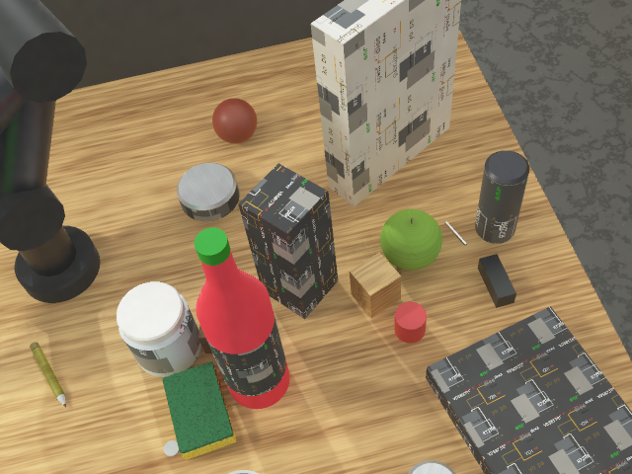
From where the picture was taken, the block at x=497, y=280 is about 94.7 cm away.
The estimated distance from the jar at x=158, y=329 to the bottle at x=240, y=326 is 15.8 cm.
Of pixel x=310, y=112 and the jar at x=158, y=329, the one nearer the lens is the jar at x=158, y=329.
